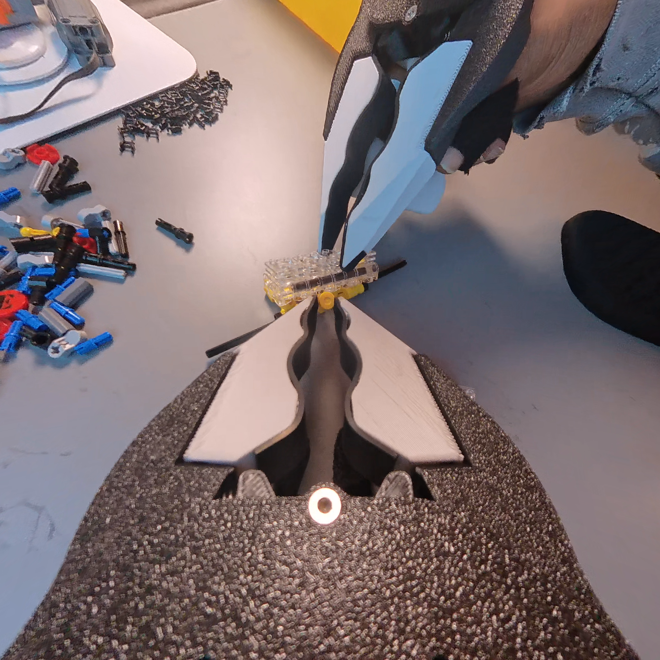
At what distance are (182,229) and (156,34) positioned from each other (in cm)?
20.7

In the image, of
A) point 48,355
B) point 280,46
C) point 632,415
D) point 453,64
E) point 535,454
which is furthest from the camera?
point 280,46

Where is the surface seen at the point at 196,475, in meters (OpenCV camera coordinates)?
(-0.029, 0.032, 0.061)

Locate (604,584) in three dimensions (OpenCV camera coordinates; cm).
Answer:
(15.7, 14.6, 15.8)

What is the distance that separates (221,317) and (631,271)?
0.340 m

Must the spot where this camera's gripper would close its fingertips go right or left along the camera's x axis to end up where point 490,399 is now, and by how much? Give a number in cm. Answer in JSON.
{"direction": "right", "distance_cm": 10.9}

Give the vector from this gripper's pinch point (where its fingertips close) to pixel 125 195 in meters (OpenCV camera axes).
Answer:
(-0.134, -0.074, 0.028)

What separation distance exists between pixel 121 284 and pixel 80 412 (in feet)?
0.233

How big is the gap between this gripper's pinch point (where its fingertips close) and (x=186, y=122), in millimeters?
194

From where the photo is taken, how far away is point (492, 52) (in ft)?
0.340

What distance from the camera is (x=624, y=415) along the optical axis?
20.7 centimetres

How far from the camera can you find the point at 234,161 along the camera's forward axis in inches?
8.36

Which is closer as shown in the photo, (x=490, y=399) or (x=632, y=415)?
(x=490, y=399)

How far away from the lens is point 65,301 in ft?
0.471

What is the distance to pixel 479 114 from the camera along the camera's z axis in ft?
0.417

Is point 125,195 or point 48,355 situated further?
point 125,195

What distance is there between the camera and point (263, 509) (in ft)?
0.168

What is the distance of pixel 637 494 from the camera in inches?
7.28

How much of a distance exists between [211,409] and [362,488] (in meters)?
0.109

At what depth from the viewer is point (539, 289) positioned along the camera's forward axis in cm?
23.7

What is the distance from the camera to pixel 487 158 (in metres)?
0.184

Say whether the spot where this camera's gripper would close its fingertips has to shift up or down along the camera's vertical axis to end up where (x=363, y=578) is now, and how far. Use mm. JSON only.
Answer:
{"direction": "down", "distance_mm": 53}

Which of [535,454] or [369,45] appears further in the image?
[535,454]

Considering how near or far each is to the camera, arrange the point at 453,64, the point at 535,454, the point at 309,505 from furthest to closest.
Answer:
the point at 535,454
the point at 453,64
the point at 309,505

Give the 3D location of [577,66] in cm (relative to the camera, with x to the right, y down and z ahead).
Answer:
(12.5, -13.3, 14.0)

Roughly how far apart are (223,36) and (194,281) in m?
0.267

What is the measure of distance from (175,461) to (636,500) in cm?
27.9
